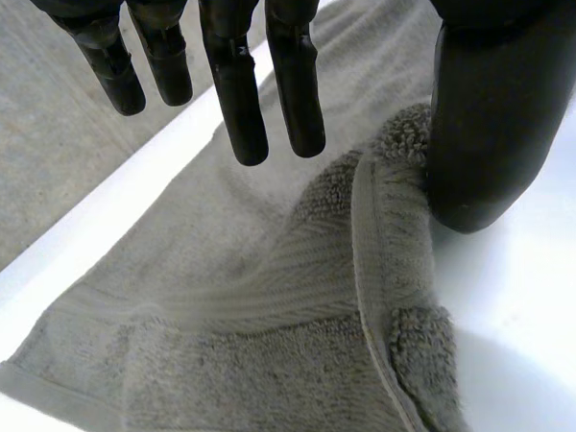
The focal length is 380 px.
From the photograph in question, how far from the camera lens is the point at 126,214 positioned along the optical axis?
0.479 meters

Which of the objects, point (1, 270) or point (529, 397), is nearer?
point (529, 397)

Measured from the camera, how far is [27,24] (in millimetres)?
567

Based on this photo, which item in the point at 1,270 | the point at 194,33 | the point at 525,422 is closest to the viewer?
the point at 525,422

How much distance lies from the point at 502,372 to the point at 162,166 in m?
0.498

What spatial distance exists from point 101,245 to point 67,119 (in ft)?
0.961

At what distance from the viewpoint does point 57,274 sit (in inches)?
17.87

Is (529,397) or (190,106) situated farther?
(190,106)

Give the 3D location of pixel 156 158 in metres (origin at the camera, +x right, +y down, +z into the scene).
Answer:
(-0.212, -0.092, 0.604)

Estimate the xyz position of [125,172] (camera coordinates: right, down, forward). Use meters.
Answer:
(-0.274, -0.074, 0.634)

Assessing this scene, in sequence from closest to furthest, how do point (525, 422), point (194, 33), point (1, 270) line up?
point (525, 422), point (1, 270), point (194, 33)

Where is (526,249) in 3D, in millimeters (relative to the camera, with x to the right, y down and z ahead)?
(128, 18, 201)

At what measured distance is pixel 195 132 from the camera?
1.966ft

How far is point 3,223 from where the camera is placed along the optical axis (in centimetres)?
57.8

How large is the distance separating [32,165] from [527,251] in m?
0.670

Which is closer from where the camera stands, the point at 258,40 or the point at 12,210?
the point at 12,210

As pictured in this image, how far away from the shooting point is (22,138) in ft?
1.904

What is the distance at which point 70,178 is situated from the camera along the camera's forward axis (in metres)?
0.631

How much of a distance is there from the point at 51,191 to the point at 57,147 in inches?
2.88

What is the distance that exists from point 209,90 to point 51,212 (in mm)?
368

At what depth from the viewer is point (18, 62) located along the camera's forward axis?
0.566 meters

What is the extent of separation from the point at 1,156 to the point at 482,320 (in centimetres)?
66.8

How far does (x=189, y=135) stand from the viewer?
0.605 metres
